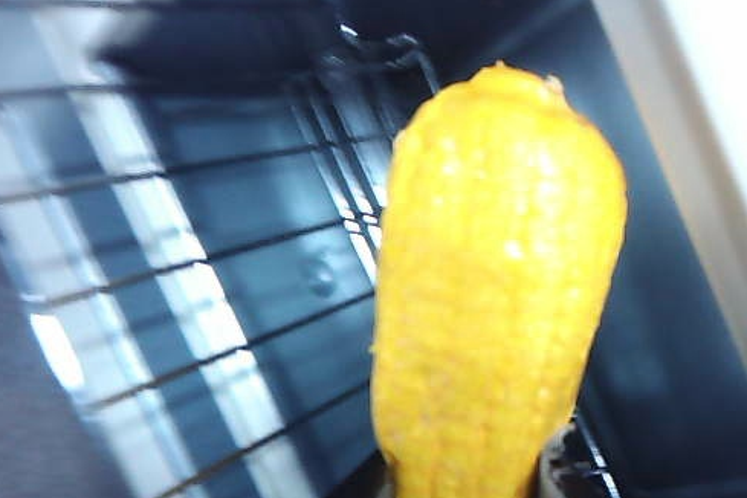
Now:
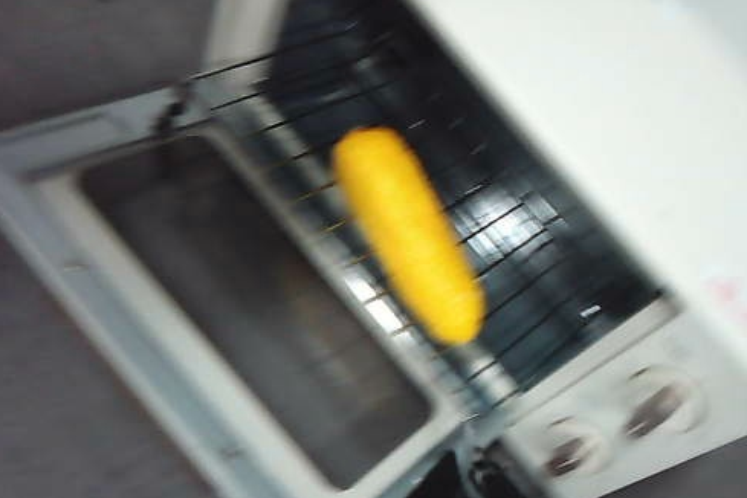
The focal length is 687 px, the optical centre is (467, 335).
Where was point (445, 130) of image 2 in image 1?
hidden
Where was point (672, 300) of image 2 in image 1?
out of view
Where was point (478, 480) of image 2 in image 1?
on the gripper
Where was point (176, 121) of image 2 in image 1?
out of view
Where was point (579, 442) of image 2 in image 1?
out of view
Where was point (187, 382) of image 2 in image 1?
out of view
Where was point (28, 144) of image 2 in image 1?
out of view
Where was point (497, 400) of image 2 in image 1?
out of view
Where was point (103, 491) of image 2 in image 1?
out of view
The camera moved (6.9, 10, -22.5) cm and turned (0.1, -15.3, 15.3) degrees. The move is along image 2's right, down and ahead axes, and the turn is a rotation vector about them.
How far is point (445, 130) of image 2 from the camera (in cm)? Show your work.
In image 1: hidden, so can't triangulate
Estimated depth ≈ 52.6 cm
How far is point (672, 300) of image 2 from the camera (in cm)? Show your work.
In image 1: out of view, so can't triangulate
Estimated depth ≈ 30.5 cm
